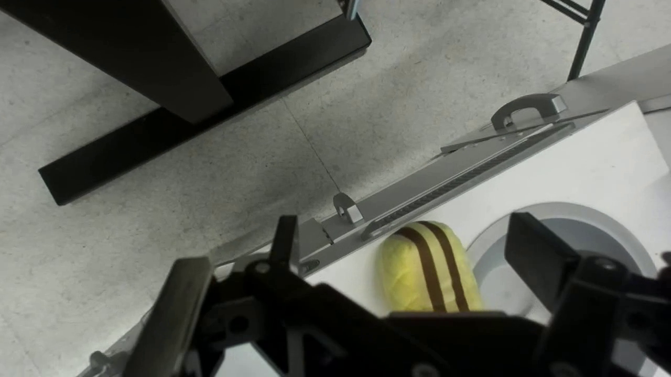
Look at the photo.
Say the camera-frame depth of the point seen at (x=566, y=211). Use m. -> 0.274 m
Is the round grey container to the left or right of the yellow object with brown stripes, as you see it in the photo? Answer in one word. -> Right
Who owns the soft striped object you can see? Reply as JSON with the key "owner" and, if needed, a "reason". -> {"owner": null, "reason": "can't tell from the photo"}
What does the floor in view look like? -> Pale, speckled tiles
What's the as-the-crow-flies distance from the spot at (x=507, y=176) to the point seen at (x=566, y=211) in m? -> 0.049 m
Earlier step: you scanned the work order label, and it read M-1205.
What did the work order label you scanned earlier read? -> It read M-1205
